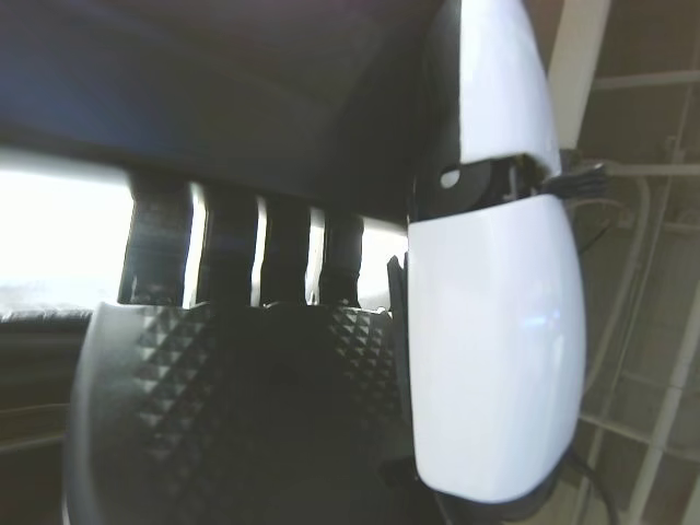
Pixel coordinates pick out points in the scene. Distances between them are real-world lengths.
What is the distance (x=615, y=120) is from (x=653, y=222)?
467mm

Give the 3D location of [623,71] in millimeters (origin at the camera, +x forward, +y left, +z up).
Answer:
(1388, -1034, 855)

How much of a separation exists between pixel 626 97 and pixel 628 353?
1128 millimetres

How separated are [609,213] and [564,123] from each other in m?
0.488

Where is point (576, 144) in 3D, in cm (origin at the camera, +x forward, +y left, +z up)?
(149.5, -89.8, 60.0)

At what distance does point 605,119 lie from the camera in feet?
4.828

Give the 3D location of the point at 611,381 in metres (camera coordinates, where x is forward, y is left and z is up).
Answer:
(1.736, -1.214, -0.448)

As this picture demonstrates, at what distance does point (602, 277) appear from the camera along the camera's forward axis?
5.639 feet

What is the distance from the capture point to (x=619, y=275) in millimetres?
1676

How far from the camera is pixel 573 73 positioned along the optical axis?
4.593ft

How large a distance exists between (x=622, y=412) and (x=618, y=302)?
533 mm

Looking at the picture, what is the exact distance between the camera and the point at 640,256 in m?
1.602

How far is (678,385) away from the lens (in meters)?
1.460

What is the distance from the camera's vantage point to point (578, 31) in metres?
1.362

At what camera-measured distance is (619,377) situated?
5.639ft

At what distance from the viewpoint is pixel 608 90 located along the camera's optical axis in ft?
4.695
